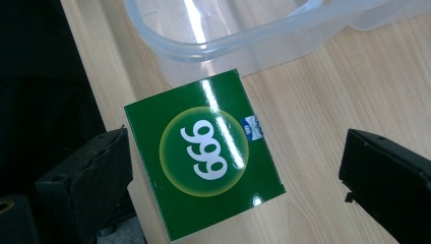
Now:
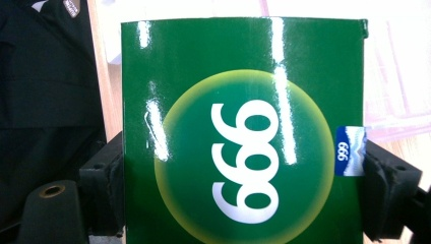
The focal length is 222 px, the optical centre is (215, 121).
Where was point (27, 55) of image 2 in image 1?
out of view
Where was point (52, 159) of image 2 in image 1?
[27, 124]
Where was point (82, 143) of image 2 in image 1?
[66, 107]
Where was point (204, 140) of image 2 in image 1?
moved
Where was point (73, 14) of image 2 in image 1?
out of view
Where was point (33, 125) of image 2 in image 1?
out of view
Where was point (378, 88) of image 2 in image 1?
out of view
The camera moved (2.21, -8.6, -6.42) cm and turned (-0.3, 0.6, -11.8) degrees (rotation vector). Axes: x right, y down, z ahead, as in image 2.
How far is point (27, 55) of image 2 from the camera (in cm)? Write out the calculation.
Same point in image 1: out of view, so can't triangulate
Depth ≈ 26.4 cm
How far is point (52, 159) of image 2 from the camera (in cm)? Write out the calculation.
Same point in image 1: (27, 124)
Lens distortion: small
Without the rotation = (27, 124) rotated by (0.3, -0.6, 11.8) degrees = (26, 84)
Shift in y = 84 − 159 = -75 px
Pixels from centre = 84 − 121 = -37 px
Depth = (focal length × move down − pixels from centre × move ahead) ÷ shift = (222 × (-8.6) − (-37) × (-6.42)) ÷ (-75) = (-1909.2 − 237.54) ÷ (-75) = -2146.74 ÷ (-75) = 28.6 cm
